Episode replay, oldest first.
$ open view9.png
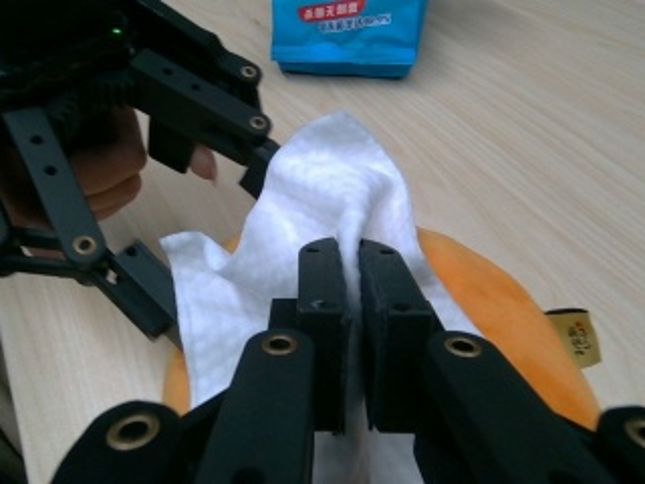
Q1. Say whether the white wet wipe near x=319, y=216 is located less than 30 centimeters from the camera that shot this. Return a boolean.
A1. true

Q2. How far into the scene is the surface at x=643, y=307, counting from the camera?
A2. 22.6 centimeters

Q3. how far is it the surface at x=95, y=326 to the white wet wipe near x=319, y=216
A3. 15.0 centimeters

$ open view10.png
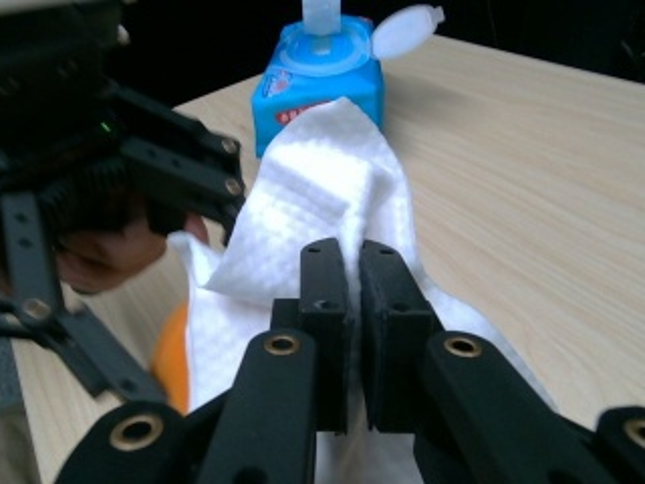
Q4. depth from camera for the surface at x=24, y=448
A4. 31.1 centimeters

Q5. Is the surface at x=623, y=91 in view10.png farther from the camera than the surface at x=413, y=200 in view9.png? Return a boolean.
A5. true

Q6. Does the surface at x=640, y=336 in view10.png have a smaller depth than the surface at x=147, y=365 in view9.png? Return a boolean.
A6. false

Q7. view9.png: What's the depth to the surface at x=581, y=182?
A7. 28.0 centimeters

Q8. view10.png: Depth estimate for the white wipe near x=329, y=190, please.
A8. 12.3 centimeters

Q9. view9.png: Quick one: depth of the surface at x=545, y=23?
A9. 40.5 centimeters

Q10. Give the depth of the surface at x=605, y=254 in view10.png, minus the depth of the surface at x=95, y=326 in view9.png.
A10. 7.5 centimeters

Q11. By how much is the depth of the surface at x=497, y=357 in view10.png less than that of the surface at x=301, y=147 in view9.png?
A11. 8.1 centimeters

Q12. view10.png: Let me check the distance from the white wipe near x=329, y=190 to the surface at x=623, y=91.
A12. 46.4 centimeters

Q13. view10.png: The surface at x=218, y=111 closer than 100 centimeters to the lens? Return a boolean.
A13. true

